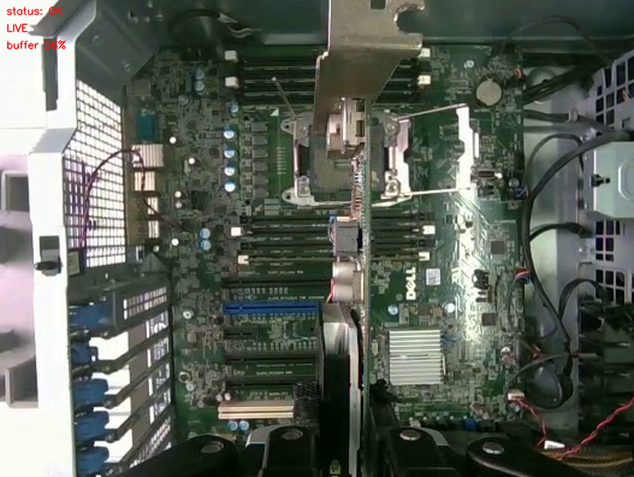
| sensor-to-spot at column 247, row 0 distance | 311 mm. |
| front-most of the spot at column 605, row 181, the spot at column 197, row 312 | The spot at column 605, row 181. |
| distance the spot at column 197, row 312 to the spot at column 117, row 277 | 83 mm. |
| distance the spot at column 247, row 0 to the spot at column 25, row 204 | 228 mm. |
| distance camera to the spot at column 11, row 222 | 394 mm. |
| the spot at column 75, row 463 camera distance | 231 mm. |
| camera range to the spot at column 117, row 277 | 314 mm. |
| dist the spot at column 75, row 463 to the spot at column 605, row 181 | 345 mm. |
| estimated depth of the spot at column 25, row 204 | 367 mm. |
